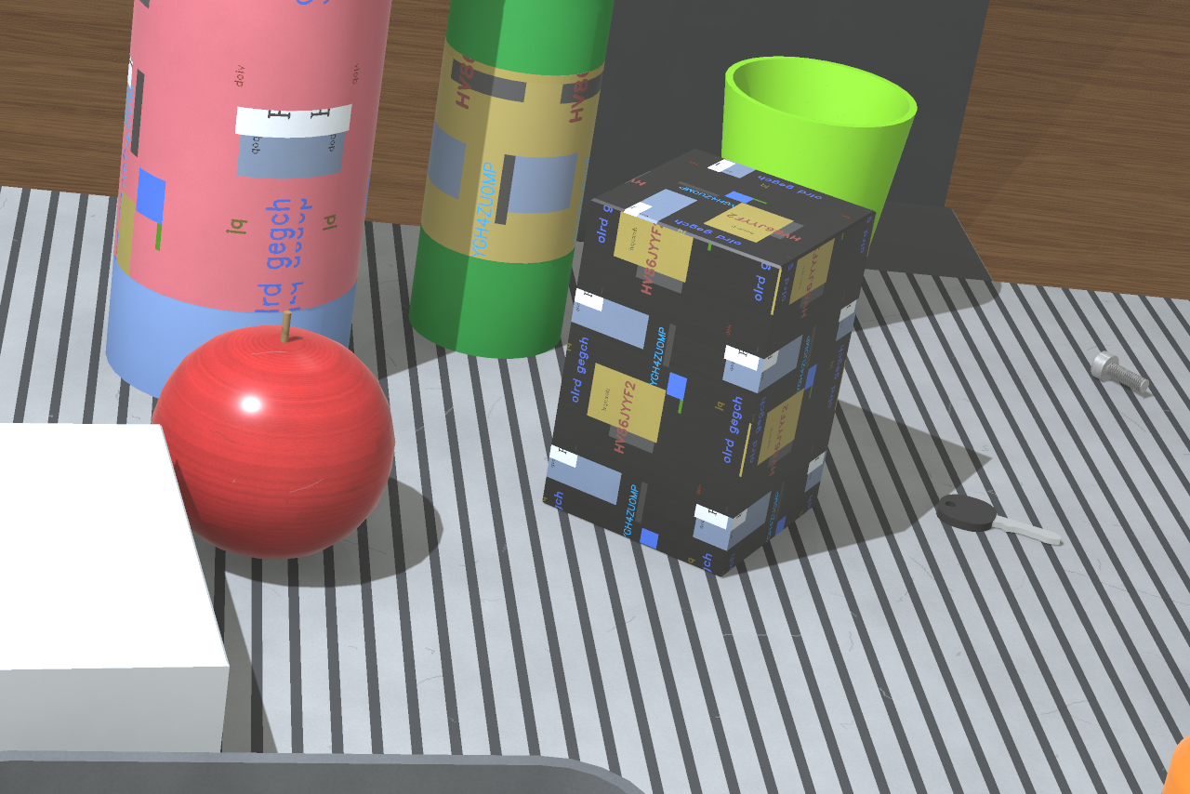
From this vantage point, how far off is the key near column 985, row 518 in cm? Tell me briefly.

About 100.5 centimeters from the camera.

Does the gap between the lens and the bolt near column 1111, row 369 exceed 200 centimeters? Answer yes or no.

no

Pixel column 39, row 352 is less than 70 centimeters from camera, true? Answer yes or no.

no

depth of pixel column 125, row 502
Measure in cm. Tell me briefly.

That's 81.8 centimeters.

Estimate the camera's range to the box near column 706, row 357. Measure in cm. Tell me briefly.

The camera is 91.8 centimeters from the box near column 706, row 357.

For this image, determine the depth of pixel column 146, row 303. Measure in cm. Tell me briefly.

98.8 centimeters, roughly.

